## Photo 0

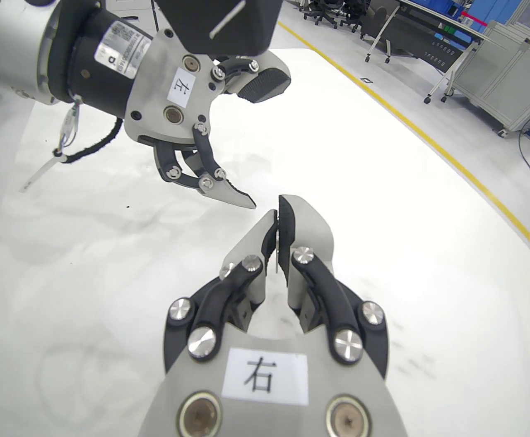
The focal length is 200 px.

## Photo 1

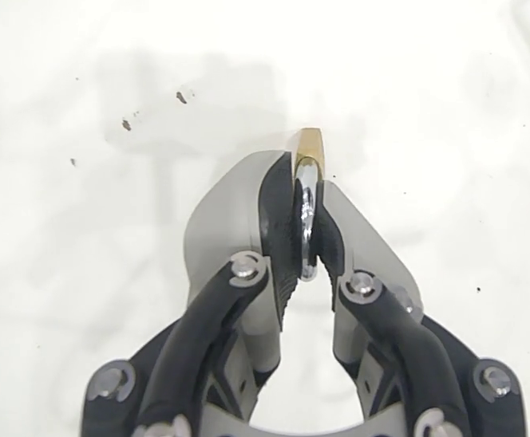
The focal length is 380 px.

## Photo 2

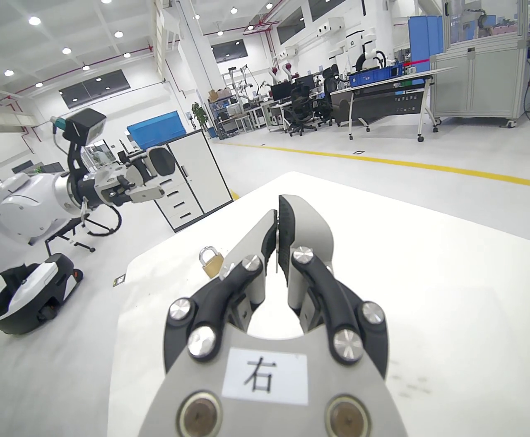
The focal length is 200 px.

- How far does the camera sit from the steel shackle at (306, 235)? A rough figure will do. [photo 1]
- About 4 inches.
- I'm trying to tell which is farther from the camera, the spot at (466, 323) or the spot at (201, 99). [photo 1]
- The spot at (466, 323).
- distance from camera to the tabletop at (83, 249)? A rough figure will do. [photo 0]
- About 7 inches.
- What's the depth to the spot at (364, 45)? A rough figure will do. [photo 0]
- About 114 inches.
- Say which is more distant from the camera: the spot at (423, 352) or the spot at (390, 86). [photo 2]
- The spot at (390, 86).
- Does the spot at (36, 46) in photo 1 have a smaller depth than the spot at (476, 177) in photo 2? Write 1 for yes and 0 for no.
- 1
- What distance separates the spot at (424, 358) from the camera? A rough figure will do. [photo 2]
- About 7 inches.
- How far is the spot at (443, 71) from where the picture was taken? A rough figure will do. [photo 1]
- About 6 inches.
